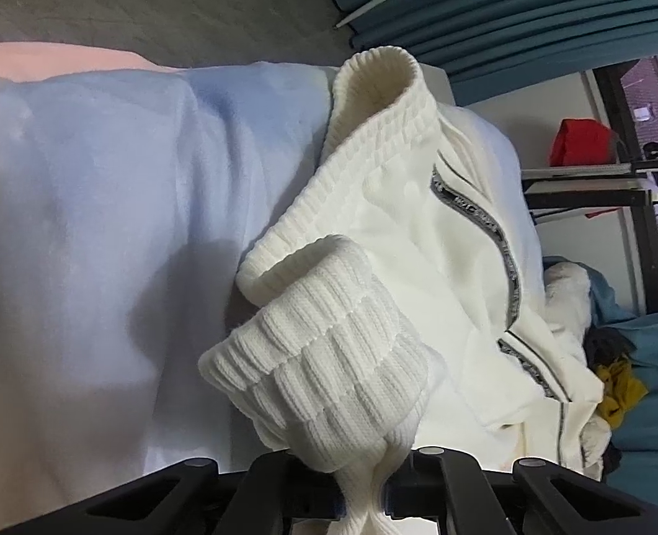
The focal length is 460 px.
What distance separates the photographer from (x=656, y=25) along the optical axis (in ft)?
4.155

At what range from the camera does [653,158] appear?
1.312 metres

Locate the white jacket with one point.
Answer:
(440,272)

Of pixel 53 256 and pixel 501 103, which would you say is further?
pixel 501 103

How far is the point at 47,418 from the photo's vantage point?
0.126m

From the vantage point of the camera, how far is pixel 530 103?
5.555 feet

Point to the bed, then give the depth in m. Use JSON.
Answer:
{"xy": [49, 234], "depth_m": 0.134}

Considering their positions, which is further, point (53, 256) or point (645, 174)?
point (645, 174)

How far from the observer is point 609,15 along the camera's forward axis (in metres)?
1.349

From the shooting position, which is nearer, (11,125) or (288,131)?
(11,125)

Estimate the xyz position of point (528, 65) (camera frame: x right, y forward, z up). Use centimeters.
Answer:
(75.8, 158.2, 81.7)

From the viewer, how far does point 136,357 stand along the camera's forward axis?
0.157 m

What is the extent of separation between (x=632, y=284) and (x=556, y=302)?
580 mm

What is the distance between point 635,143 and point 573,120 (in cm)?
39.3

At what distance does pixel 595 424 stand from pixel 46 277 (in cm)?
159.4

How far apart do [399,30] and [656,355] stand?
5.585 ft

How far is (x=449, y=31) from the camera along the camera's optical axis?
1.694m

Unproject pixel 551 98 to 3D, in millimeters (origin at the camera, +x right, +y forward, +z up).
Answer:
(879, 1642, 712)

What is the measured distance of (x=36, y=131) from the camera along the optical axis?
13.3 centimetres
